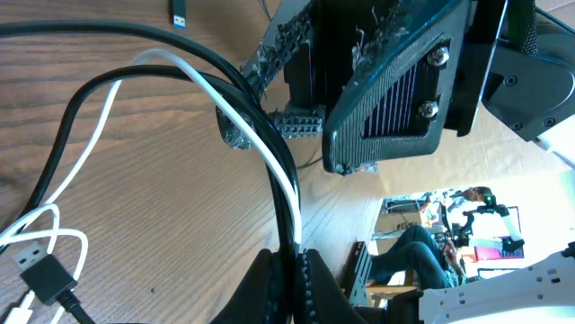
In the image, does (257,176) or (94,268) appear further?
(257,176)

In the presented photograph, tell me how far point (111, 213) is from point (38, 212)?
5.1 centimetres

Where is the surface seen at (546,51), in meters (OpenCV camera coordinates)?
(0.147, -0.063, 0.165)

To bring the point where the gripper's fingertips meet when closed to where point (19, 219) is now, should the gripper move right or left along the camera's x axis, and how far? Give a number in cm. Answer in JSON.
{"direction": "left", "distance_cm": 16.6}

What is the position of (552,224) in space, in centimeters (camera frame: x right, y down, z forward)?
(221.6, 52.3, 243.9)

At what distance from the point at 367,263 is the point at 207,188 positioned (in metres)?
0.47

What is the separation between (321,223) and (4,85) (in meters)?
0.46

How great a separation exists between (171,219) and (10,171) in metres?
0.12

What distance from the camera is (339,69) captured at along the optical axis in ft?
0.47

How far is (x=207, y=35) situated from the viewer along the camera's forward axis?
37.2 centimetres

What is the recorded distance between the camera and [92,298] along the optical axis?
0.686 ft

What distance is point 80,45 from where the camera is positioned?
23.4cm

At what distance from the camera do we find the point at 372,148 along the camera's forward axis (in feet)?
0.33

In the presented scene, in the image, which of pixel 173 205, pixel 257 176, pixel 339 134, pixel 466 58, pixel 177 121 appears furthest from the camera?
pixel 257 176

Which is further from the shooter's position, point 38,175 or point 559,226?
point 559,226

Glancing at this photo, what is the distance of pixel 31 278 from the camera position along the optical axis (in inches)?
5.87

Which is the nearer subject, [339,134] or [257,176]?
[339,134]

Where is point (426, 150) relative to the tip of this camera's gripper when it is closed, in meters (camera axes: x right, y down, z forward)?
(0.059, -0.039, 0.027)

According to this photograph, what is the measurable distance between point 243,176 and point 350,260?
36.5 centimetres

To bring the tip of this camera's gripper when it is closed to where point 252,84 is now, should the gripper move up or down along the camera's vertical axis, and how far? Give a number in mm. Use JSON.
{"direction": "up", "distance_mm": 63}

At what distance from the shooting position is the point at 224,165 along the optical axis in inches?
13.88

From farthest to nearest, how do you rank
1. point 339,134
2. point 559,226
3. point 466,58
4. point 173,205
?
point 559,226 > point 173,205 > point 466,58 > point 339,134

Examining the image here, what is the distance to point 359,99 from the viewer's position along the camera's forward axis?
0.09m

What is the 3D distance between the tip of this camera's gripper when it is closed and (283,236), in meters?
0.01

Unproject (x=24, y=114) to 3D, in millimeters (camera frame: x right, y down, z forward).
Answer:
(-179, -32, 195)

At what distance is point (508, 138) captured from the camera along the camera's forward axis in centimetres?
80.5

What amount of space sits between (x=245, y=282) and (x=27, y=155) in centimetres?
20.7
